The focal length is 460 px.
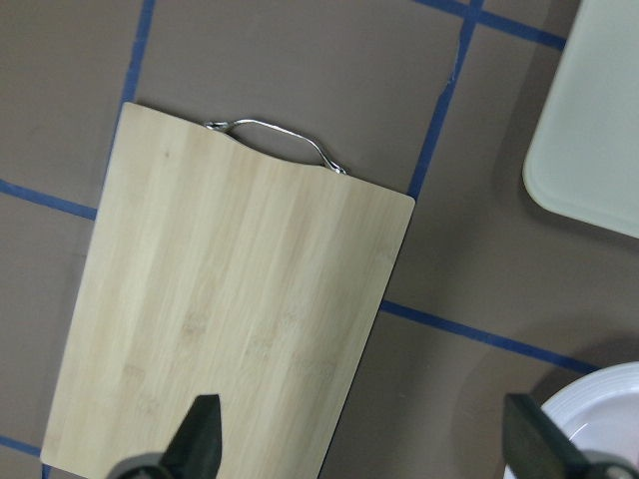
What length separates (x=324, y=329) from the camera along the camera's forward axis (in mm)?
388

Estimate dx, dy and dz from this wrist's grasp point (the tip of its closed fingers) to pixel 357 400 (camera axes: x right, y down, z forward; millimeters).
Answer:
(19, 83, 247)

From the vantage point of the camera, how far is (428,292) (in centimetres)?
39.0

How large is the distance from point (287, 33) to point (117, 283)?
0.808ft

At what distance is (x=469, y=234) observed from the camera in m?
0.380

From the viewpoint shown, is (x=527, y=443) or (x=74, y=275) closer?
(x=527, y=443)

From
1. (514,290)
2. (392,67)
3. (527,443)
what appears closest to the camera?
(527,443)

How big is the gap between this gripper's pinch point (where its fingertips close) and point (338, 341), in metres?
0.231

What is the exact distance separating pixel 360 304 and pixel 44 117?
0.991 ft

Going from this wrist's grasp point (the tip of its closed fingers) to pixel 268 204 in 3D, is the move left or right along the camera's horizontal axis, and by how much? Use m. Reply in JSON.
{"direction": "left", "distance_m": 0.056}

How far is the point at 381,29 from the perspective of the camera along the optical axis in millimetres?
358

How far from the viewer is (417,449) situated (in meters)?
0.412

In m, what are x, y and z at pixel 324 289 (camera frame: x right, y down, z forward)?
(0.002, 0.040, 0.383)

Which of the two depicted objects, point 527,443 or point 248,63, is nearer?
point 527,443

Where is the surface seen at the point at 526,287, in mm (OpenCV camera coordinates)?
(170, 39, 386)

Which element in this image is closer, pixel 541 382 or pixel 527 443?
pixel 527 443

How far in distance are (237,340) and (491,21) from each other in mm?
326

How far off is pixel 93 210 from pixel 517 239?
0.353 meters

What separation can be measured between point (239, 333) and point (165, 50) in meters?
0.237

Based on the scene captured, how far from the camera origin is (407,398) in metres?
0.405

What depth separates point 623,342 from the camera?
0.390 m

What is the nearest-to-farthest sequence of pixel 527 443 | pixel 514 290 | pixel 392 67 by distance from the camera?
pixel 527 443 < pixel 392 67 < pixel 514 290

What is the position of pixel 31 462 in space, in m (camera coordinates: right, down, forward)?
(-0.271, 0.207, 0.429)

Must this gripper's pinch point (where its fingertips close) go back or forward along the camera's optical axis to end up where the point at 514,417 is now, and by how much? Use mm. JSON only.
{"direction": "back", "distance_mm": 24}

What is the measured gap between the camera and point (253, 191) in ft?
1.221

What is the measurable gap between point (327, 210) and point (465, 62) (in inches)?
6.17

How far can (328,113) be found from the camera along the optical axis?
0.369 meters
